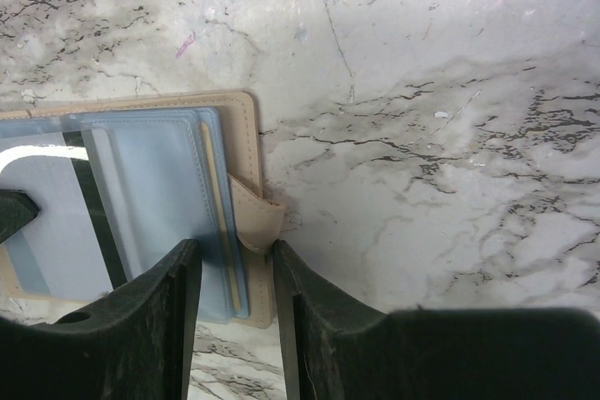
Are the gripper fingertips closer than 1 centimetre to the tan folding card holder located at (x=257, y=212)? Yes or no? No
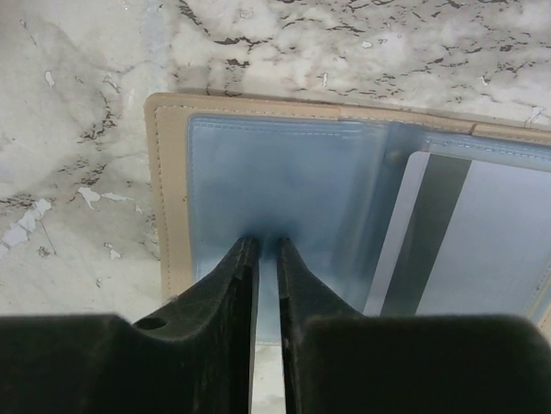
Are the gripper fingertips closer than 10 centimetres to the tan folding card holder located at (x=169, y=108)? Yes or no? Yes
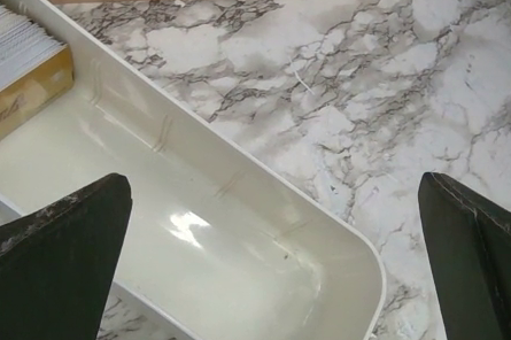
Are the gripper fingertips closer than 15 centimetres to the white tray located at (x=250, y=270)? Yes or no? No
